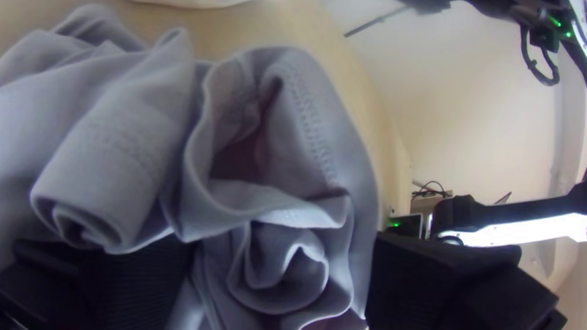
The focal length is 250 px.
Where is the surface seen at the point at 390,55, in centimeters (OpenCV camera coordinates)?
(41.7, -45.4, 90.7)

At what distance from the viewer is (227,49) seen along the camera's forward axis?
181 millimetres

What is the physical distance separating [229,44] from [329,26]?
0.814ft

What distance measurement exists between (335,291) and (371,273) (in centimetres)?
1.5

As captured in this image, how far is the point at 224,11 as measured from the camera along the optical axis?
7.37 inches

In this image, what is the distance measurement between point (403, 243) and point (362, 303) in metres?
0.03

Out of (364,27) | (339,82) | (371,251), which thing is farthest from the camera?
(364,27)

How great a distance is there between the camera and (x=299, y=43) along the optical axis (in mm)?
271

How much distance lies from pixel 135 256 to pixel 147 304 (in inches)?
0.77

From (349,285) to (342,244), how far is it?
0.055 ft

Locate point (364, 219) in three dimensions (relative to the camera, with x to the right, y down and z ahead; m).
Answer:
(0.026, 0.020, 0.085)

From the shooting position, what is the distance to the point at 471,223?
10.46 inches

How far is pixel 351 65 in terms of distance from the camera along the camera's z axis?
1.254 ft

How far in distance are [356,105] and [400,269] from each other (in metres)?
0.31

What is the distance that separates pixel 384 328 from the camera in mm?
68

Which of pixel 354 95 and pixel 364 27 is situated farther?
pixel 364 27

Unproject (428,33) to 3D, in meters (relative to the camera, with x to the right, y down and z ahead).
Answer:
(0.554, -0.518, 0.775)

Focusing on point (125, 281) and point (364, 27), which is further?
point (364, 27)

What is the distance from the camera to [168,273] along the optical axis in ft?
0.25

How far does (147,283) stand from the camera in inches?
2.44

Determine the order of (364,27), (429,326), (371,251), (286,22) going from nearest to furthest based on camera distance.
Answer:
(429,326) → (371,251) → (286,22) → (364,27)

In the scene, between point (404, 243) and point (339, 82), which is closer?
point (404, 243)

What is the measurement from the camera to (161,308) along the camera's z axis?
67 millimetres
